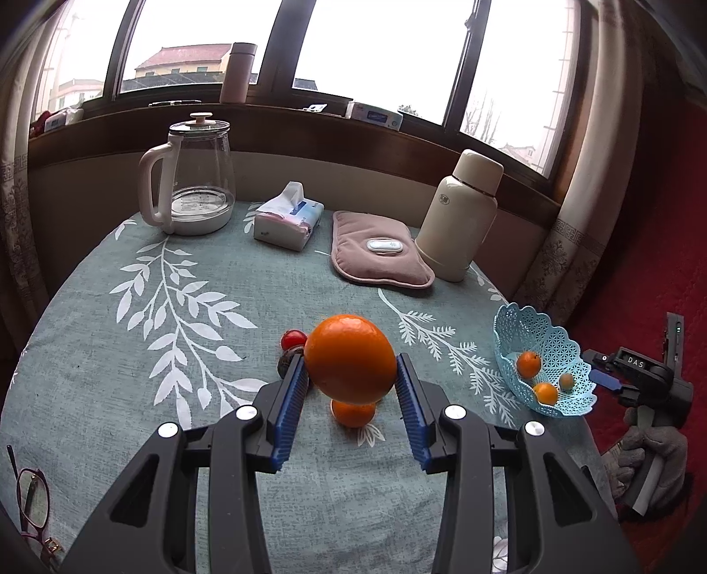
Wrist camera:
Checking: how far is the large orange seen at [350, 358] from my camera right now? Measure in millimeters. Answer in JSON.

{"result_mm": 99}

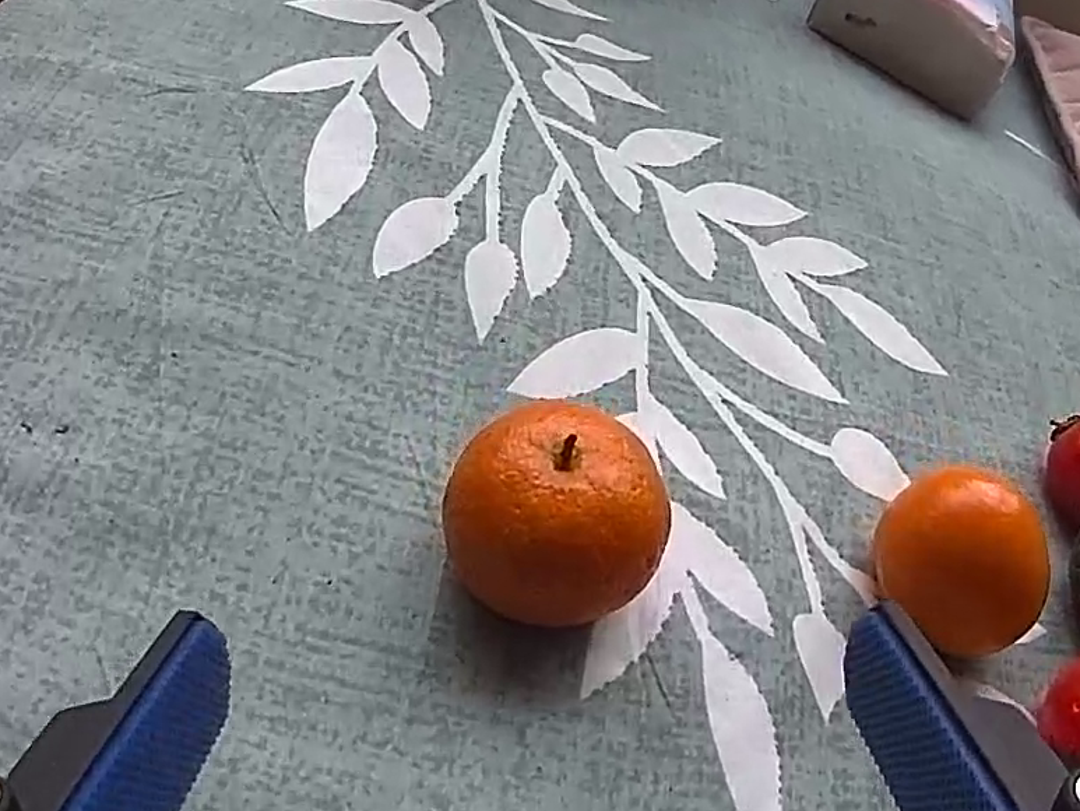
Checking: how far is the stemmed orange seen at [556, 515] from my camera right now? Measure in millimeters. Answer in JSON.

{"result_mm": 135}

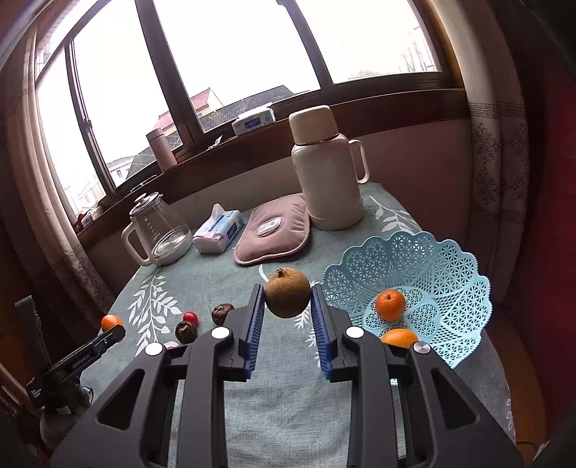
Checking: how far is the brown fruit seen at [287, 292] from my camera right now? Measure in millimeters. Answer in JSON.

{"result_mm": 113}

